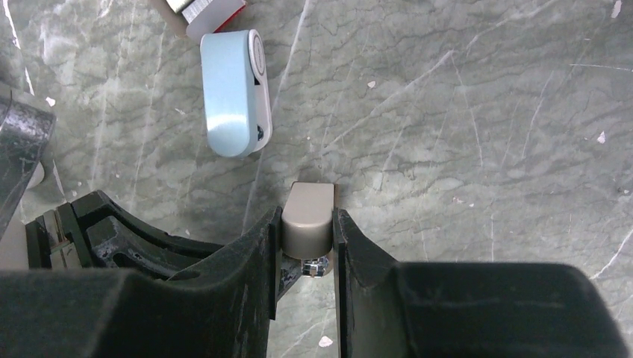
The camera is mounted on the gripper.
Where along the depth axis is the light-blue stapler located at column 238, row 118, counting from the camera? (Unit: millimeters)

156 millimeters.

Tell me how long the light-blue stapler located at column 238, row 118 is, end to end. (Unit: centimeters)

6.2 centimeters.

